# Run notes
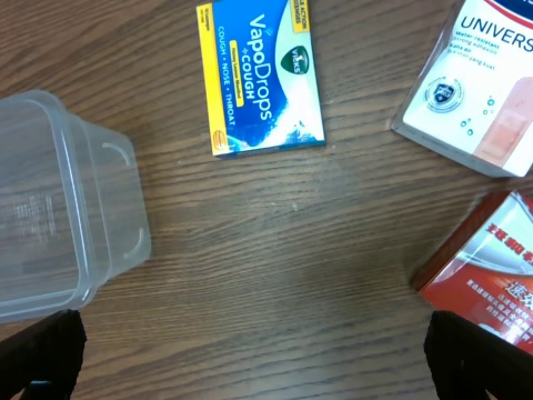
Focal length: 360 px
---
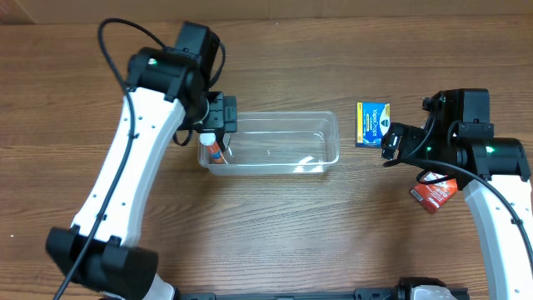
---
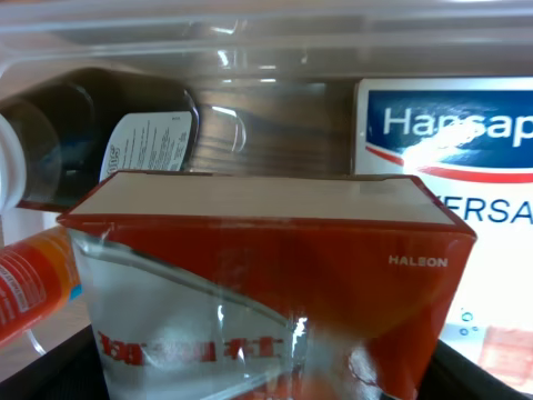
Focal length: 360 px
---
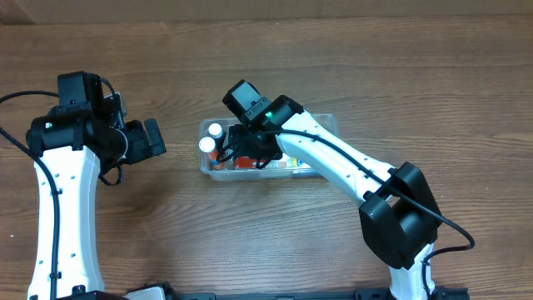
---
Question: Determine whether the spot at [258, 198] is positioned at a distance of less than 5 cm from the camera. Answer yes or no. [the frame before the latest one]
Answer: no

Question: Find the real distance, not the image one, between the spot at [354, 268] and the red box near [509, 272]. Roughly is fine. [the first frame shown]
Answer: about 9 cm

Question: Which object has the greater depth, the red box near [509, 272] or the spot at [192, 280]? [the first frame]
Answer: the spot at [192, 280]

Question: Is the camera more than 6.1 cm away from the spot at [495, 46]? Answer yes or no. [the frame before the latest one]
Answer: yes

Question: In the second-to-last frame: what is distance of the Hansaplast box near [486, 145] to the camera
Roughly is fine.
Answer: about 11 cm

